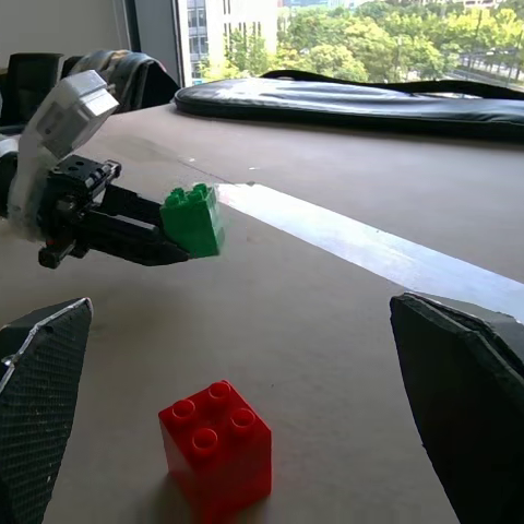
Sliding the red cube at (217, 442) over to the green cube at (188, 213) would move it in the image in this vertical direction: up.
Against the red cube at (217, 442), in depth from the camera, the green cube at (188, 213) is farther.
